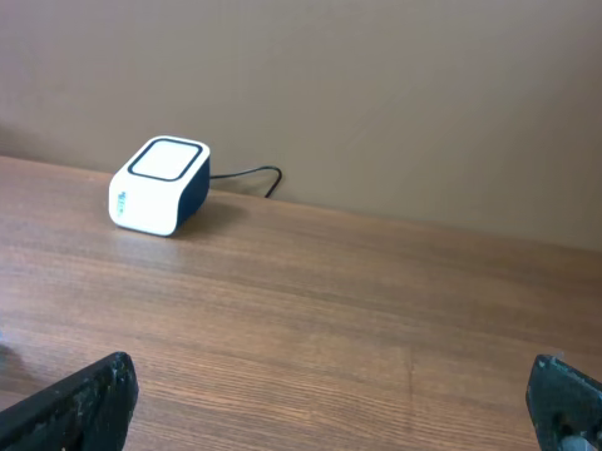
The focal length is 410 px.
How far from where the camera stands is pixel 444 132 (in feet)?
1.866

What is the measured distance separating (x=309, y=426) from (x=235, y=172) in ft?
1.430

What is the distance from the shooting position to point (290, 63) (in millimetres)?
563

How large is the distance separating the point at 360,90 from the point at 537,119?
0.824ft

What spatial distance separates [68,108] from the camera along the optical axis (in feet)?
2.105

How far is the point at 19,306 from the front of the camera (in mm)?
370

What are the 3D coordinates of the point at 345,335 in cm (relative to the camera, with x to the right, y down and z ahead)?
(4.2, 10.2, 37.7)

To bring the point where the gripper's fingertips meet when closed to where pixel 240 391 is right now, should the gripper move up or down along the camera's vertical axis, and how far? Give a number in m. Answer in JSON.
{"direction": "down", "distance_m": 0.090}

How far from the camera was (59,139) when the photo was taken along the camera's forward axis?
26.25 inches

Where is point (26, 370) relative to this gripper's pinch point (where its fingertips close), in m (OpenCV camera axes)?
(-0.206, 0.071, 0.216)

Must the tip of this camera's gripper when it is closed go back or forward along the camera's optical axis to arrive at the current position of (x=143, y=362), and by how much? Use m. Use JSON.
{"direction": "forward", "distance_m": 0.231}

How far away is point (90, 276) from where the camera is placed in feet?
1.374

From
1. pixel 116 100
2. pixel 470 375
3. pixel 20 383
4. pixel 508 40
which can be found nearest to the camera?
pixel 20 383

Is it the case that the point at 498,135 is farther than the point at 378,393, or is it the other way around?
the point at 498,135

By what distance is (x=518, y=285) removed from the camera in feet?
1.608

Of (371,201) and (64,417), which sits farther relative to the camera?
(371,201)

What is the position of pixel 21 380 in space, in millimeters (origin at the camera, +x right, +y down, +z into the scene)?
(-197, 110, 302)

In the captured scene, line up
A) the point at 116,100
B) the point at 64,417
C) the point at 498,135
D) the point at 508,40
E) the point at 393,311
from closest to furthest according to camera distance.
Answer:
1. the point at 64,417
2. the point at 393,311
3. the point at 508,40
4. the point at 498,135
5. the point at 116,100

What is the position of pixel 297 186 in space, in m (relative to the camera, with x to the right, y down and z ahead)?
(-0.003, -0.062, 0.640)

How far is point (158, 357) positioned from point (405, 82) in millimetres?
453

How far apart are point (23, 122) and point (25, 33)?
134 mm

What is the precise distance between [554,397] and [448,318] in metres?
0.356

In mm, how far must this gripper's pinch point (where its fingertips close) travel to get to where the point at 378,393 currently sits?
251

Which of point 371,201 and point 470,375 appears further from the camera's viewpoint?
point 371,201

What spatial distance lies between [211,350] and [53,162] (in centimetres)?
51.5

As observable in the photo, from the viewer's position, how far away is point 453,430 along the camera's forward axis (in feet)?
0.967

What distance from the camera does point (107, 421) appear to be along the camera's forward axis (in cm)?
8.7
